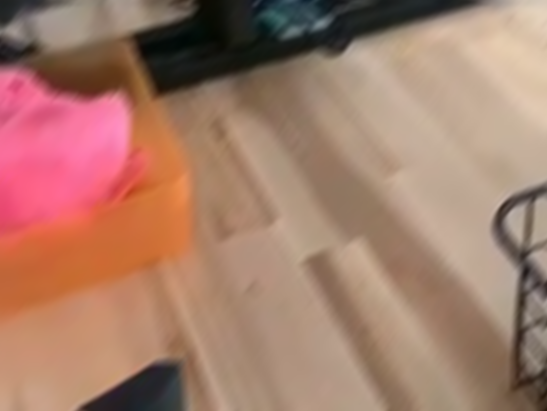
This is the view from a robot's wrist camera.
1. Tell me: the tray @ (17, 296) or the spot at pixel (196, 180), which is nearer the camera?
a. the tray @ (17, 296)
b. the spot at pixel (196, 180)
a
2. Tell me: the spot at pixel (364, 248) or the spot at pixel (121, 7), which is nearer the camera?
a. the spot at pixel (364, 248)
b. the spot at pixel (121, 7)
a
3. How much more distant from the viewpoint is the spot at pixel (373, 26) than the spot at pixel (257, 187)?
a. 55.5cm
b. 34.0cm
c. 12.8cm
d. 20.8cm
c
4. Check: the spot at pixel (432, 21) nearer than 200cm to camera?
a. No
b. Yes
b
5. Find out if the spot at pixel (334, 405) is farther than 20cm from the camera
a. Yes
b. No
a
